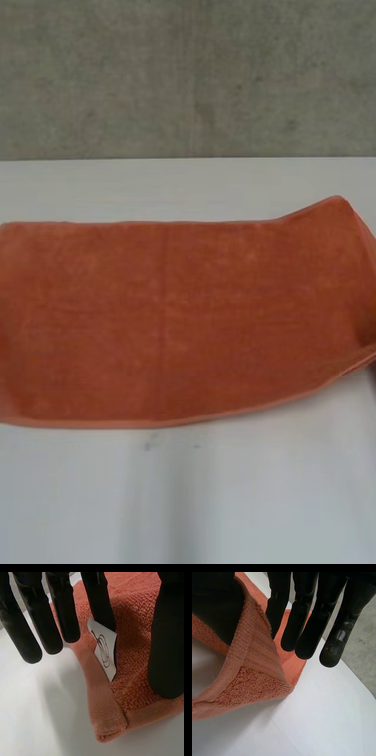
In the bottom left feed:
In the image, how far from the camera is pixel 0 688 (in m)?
0.264

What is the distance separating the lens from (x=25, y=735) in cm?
15.4

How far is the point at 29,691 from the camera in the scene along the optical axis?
0.684 feet

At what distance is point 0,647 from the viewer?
0.453 metres

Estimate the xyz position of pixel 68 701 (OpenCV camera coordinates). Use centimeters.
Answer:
(-1.9, 2.9, 15.7)

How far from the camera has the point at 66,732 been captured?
13.1cm

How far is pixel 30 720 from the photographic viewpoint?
167mm

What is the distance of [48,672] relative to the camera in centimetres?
21.5

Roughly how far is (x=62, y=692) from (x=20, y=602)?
0.543m

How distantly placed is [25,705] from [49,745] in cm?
7.2

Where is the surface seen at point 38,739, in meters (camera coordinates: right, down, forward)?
(-0.038, 0.054, 0.141)

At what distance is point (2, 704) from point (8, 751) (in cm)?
8.3

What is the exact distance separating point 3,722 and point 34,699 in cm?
3.8

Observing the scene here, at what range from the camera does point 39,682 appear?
0.690ft

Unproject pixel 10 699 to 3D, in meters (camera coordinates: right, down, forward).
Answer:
(-0.091, 0.039, 0.222)

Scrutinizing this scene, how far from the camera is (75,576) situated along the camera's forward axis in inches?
23.04
